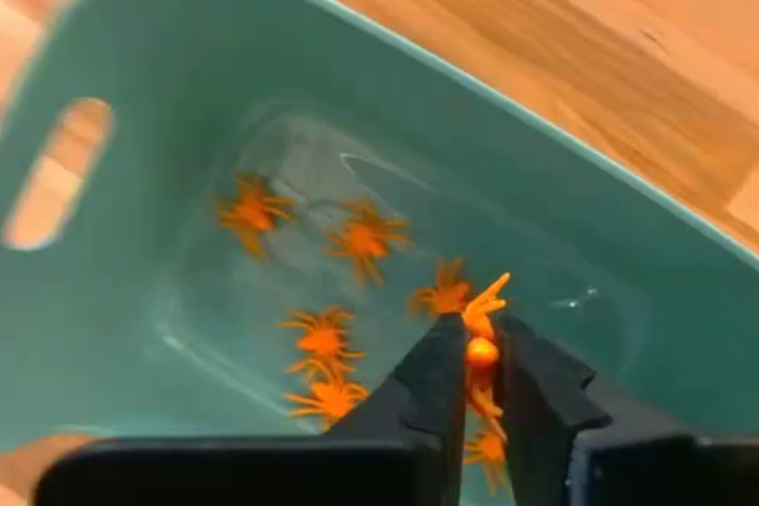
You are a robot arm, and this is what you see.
Question: How far across, left or right, is the orange spider seen at (247, 212) from the jaws?
[A] left by 3.3 inches
[B] right by 3.3 inches
Answer: A

Question: Give the along-axis distance from the fingertip plane to the orange spider seen at (247, 212).
[A] 3.4 inches
[B] 5.5 inches
Answer: A

